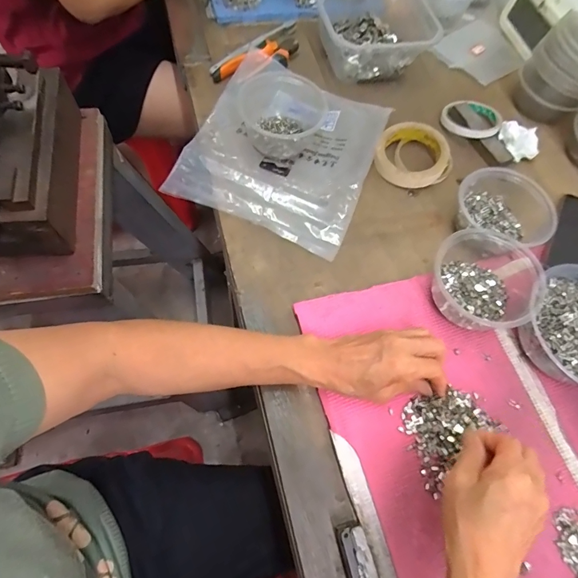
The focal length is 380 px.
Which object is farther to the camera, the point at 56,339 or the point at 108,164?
the point at 108,164

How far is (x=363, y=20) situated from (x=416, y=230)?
0.377 meters

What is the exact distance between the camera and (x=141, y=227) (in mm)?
830

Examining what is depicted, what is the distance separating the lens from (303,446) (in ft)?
1.271

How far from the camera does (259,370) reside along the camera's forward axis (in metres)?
0.370

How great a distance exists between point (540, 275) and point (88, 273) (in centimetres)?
52.3

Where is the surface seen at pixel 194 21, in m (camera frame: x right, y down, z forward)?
(-0.146, -0.413, 0.592)

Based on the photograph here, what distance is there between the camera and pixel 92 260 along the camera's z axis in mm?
478

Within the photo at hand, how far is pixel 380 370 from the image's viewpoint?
357 millimetres

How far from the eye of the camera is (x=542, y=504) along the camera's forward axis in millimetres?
281

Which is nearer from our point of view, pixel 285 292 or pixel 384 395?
pixel 384 395

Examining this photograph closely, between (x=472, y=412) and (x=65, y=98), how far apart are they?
24.60 inches

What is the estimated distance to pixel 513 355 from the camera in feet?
1.421

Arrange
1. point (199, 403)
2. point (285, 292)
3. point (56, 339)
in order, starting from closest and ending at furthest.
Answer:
point (56, 339)
point (285, 292)
point (199, 403)

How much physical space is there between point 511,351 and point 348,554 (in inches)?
10.88

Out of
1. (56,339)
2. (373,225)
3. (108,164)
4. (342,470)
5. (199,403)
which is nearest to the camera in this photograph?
(56,339)

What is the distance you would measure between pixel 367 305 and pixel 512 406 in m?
0.184

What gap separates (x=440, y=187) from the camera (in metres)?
0.535

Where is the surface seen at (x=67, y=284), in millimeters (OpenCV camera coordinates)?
(-269, -5, 466)

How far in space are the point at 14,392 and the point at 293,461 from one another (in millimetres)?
247

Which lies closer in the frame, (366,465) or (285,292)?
(366,465)

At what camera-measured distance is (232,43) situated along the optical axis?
0.597 metres

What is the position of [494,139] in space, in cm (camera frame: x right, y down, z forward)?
(30.0, -21.8, 56.0)
